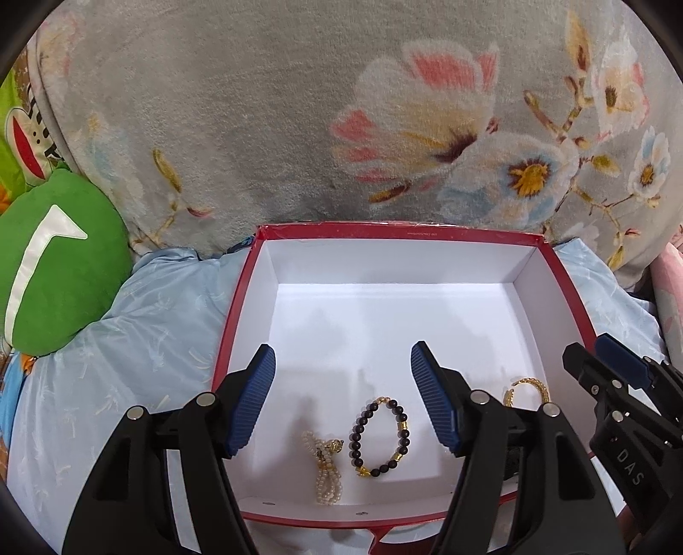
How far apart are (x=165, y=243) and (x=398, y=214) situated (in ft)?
1.24

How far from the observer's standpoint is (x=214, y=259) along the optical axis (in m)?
0.36

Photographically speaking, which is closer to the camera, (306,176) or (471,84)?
(471,84)

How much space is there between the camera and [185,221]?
0.34 m

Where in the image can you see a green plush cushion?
[56,265]

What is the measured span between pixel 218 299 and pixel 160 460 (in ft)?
0.90

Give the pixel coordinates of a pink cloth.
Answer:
(670, 278)

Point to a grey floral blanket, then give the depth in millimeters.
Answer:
[342,128], 243 millimeters

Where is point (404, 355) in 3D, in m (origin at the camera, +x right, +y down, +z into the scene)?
(0.064, 0.080, 0.255)

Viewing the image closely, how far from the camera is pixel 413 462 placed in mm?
184

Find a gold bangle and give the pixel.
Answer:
(527,387)

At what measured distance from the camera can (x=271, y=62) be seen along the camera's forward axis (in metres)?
0.18

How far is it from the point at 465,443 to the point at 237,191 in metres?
0.34

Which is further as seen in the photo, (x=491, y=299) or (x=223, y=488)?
(x=491, y=299)

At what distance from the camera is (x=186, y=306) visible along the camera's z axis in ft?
0.97

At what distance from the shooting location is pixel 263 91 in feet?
0.67

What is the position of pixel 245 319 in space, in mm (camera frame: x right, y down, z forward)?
(-81, 35, 210)

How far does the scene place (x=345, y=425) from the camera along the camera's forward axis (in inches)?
8.24

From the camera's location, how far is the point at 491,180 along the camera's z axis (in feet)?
0.93

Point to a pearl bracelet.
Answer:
(325, 465)

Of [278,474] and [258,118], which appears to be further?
[258,118]

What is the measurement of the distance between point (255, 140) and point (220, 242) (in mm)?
179
